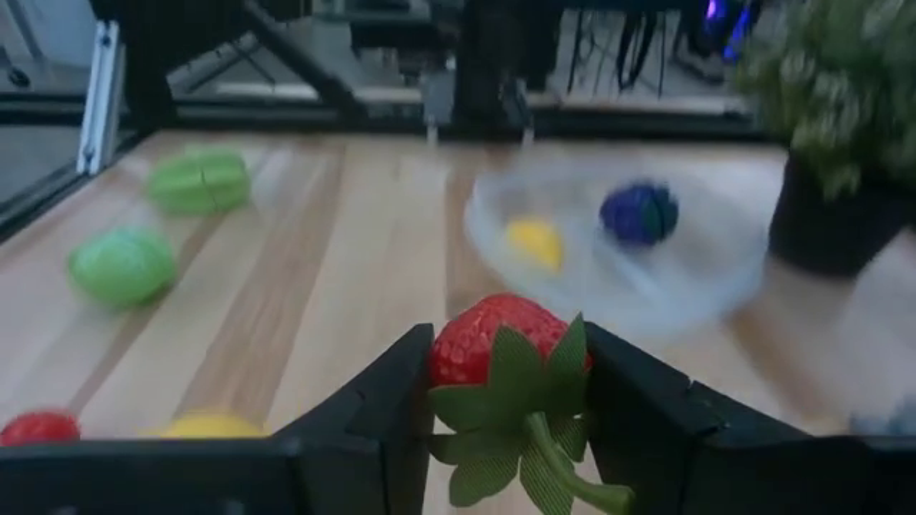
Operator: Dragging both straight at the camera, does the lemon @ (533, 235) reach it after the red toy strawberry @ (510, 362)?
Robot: yes
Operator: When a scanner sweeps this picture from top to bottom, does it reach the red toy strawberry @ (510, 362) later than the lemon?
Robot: yes
